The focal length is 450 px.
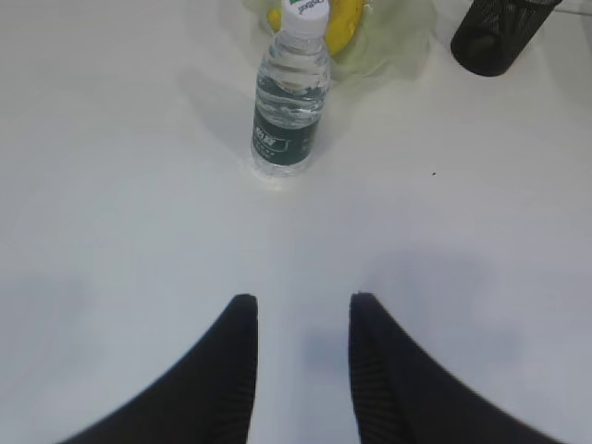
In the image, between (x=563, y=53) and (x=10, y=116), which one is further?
(x=563, y=53)

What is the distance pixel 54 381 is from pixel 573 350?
1.406 feet

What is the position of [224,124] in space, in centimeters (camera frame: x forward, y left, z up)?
(46.4, 7.3, 8.4)

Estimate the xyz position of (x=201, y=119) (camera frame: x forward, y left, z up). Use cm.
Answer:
(46.2, 9.7, 8.9)

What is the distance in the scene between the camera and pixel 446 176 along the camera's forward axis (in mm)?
477

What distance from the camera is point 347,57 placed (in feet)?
1.72

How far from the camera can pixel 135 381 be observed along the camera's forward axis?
0.34 m

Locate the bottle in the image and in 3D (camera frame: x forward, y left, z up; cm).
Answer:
(291, 102), at (35.1, 0.4, 8.1)

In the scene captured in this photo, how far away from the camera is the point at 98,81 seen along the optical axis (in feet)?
1.52

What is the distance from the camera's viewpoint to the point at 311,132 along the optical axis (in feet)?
1.29

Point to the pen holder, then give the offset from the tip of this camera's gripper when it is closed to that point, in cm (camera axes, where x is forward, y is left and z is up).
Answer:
(499, 32), offset (38.8, -22.3, 22.5)

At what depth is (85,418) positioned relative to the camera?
0.33m

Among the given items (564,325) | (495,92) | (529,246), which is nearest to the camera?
(564,325)

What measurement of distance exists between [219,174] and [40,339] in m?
0.20

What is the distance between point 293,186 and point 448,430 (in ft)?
1.26

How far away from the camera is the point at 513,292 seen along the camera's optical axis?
1.395ft

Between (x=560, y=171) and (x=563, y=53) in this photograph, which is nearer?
(x=560, y=171)

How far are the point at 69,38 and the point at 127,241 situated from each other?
24.5 cm

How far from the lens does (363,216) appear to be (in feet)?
1.44
